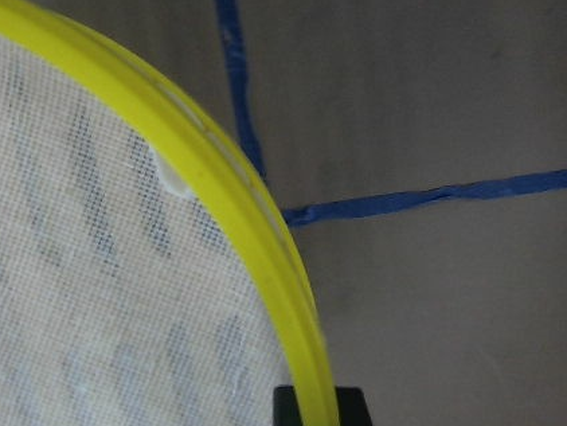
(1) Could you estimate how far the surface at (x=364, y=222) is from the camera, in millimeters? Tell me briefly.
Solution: Estimated at 318 mm.
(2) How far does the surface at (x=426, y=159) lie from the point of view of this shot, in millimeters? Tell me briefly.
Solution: Around 311 mm.
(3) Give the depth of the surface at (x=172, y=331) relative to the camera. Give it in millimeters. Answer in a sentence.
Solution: I'd estimate 151 mm.
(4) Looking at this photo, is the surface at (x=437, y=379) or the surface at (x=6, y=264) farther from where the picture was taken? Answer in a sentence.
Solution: It's the surface at (x=437, y=379).
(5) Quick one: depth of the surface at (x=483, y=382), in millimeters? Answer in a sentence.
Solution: Its depth is about 340 mm.
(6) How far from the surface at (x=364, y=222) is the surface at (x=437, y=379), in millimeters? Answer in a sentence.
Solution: They're about 97 mm apart.
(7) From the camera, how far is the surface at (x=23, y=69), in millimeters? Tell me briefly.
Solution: Looks like 134 mm.
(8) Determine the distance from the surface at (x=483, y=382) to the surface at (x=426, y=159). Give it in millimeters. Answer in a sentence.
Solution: They're about 127 mm apart.
